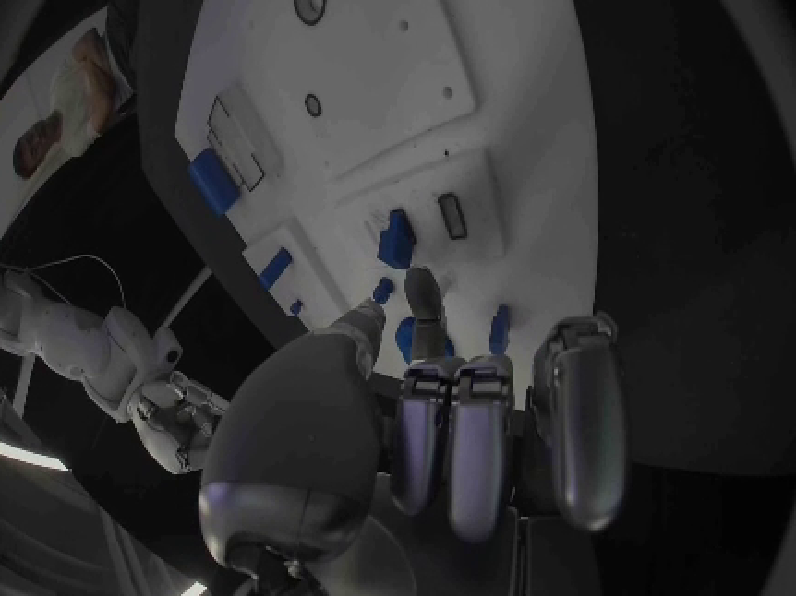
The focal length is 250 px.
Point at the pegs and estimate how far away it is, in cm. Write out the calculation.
Position in the image: (396, 235)
Edges: (381, 235), (414, 242)
Apparent size = sqrt((414 - 381)^2 + (242 - 235)^2) = 34 px
Actual size: about 2.1 cm
Distance = focal length * actual size / apparent size = 250 * 2.1 / 34 = 15.4 cm
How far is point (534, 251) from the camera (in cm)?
12.1
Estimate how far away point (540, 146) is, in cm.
8.7
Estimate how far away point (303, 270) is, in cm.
24.9
